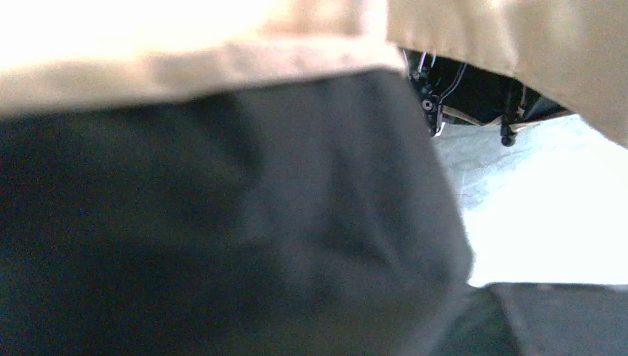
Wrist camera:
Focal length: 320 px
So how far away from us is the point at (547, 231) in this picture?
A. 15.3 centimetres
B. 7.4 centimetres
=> A.
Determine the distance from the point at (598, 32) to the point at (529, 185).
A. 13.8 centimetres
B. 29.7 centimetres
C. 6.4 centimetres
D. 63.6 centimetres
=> C.
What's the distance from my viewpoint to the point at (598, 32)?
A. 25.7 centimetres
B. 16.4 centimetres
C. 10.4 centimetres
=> C.
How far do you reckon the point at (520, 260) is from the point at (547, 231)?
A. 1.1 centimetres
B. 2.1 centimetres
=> B.
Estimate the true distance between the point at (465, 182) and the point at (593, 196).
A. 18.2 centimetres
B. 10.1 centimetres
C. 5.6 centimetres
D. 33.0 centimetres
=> C.
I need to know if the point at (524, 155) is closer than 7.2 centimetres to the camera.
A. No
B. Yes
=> A.
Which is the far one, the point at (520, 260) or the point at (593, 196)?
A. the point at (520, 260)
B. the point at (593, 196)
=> A.
